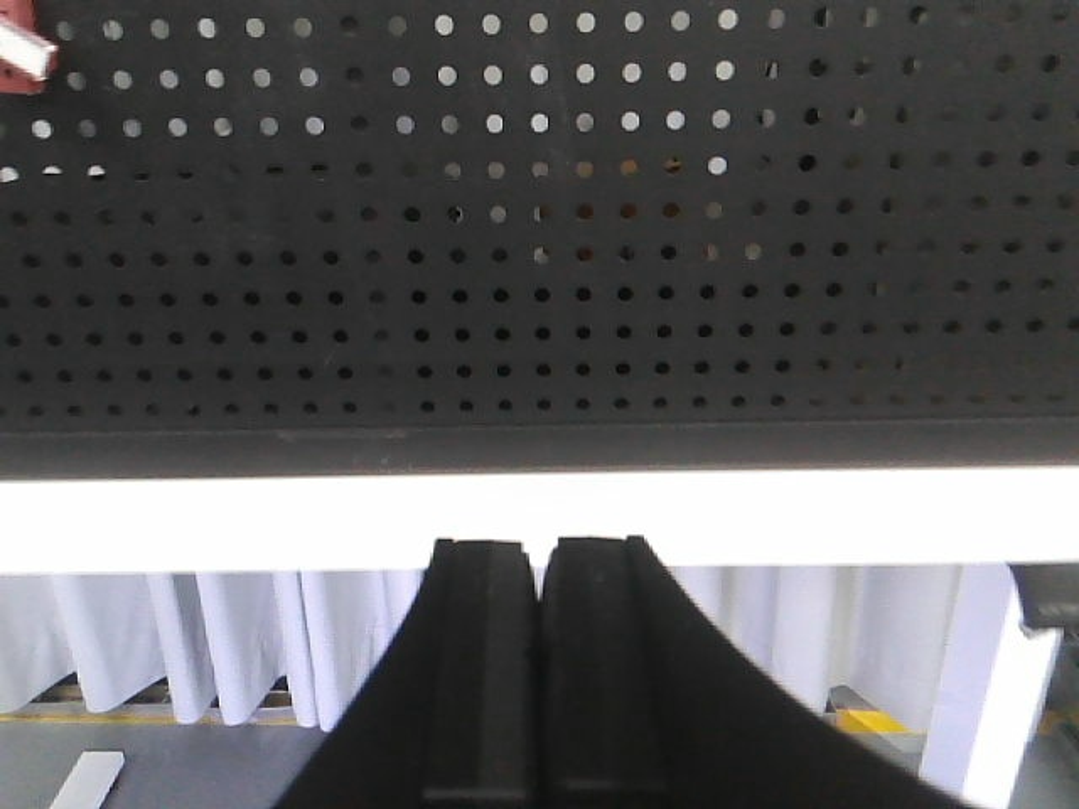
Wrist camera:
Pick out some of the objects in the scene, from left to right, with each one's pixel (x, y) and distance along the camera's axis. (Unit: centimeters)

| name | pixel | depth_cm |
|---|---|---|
| black perforated panel | [420, 233] | 31.1 |
| black plastic part | [445, 717] | 7.8 |
| black plastic part | [601, 742] | 7.4 |
| black plastic part | [732, 737] | 7.2 |
| black plastic part | [1047, 594] | 33.8 |

